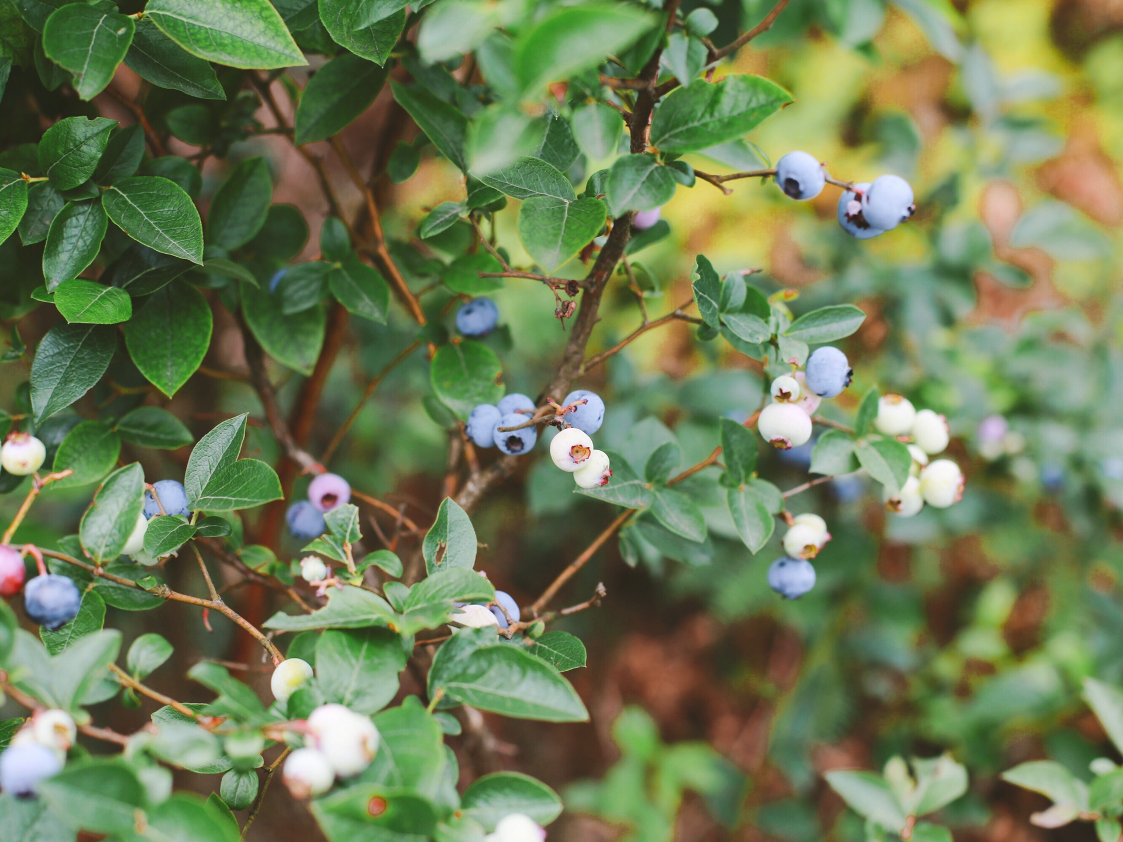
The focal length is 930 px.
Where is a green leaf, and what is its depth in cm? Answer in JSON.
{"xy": [505, 683], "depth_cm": 18.8}
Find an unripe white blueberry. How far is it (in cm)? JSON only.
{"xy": [344, 737], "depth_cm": 16.7}
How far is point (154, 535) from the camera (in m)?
0.21
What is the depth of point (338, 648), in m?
0.19
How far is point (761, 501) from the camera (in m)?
0.26
